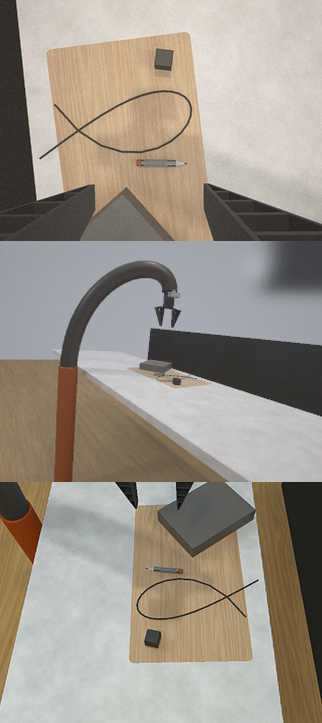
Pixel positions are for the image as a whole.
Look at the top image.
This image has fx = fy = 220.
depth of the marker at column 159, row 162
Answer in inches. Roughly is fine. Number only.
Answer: 15
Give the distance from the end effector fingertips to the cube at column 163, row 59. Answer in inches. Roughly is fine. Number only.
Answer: 11
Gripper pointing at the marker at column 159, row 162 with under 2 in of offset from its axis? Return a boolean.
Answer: true
